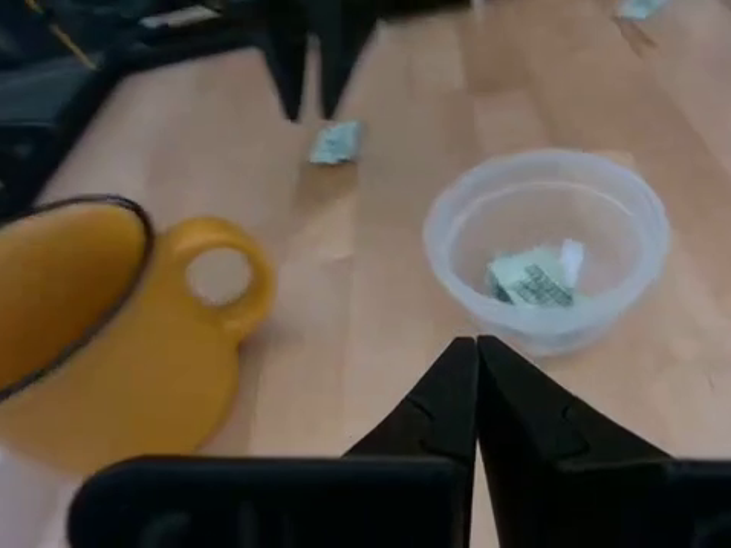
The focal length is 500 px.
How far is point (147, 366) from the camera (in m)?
0.202
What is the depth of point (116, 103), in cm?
53.7
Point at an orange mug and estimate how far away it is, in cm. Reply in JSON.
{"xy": [86, 354], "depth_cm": 17.3}
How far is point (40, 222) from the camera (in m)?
0.233
